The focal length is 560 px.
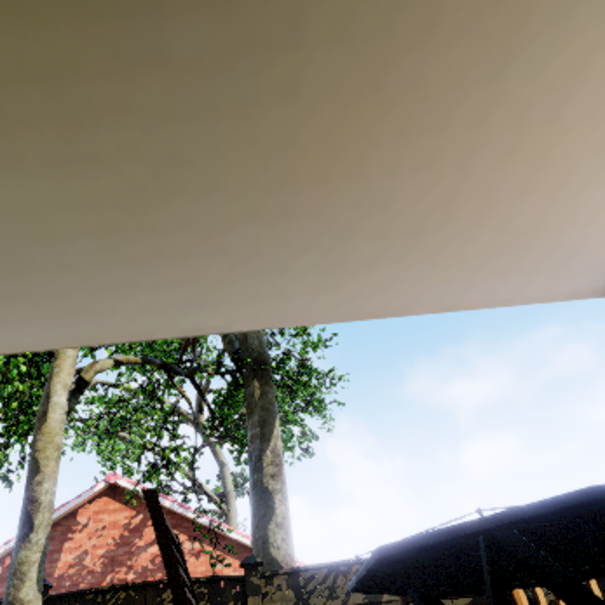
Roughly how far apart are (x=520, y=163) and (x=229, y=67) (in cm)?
150

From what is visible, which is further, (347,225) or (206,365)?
(206,365)

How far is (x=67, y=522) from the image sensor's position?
51.4 ft

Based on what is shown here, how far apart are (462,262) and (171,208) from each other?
1.75 meters

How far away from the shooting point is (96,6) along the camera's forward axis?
187cm

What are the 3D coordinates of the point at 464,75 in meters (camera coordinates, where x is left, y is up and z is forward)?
(-0.63, 0.91, 2.39)

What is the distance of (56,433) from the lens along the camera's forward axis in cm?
701

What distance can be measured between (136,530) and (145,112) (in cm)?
1604

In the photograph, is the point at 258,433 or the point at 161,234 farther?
the point at 258,433

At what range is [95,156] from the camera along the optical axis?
7.67ft

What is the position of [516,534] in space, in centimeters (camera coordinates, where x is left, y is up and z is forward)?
(-43, -48, 120)

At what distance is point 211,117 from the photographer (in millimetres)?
2306

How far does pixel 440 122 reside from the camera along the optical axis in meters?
2.56

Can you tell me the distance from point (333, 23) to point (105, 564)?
16.6 m

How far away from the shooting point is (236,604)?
7.46m

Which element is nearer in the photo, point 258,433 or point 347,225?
point 347,225

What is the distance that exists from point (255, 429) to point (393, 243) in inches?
386

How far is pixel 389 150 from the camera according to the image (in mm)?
2632

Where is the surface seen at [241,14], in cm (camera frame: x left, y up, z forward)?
(23, 102, 200)

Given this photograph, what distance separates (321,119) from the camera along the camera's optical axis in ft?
7.94

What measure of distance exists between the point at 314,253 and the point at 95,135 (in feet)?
4.38

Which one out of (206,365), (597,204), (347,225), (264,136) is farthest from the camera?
(206,365)

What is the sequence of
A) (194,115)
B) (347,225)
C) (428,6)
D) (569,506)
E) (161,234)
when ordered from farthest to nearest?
1. (347,225)
2. (161,234)
3. (194,115)
4. (428,6)
5. (569,506)
